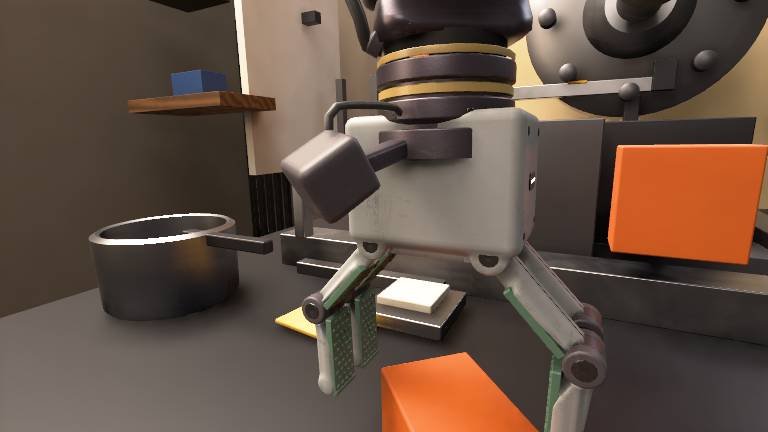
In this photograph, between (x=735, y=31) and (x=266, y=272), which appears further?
(x=735, y=31)

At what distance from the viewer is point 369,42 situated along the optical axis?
16.5cm

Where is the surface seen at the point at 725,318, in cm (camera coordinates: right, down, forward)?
(31.7, 9.5, 35.2)

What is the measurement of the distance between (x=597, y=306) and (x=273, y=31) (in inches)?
67.81

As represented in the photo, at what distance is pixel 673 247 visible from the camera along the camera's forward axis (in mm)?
339

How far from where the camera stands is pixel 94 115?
1.54 metres

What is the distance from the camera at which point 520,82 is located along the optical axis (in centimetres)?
115.7

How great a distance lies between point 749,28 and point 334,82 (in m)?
1.74

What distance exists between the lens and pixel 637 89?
2.574 ft

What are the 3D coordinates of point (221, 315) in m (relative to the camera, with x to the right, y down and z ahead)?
(-0.182, 0.112, 0.424)

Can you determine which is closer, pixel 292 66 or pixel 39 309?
pixel 39 309

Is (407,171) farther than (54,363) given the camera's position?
No

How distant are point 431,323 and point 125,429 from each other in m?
0.24

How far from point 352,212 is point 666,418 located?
0.858ft

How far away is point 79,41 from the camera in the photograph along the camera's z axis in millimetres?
1481

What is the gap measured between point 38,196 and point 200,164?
69.8 centimetres

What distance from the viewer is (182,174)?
1.91 m

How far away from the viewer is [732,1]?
0.72m

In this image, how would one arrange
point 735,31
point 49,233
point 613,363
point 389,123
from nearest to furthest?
point 389,123 < point 613,363 < point 735,31 < point 49,233

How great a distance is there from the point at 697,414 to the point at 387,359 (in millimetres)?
225

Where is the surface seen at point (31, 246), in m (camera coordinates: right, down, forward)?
(-1.301, 0.113, 1.396)

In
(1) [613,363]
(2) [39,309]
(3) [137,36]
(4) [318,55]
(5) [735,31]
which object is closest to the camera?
(1) [613,363]

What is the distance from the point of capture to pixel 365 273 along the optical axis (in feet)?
0.66
